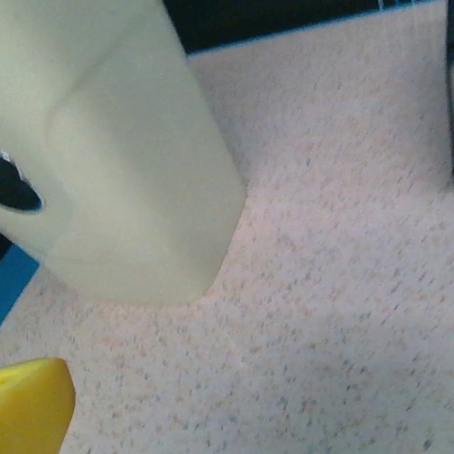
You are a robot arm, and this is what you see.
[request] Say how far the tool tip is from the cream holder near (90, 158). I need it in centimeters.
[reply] Something like 15.7 centimeters.
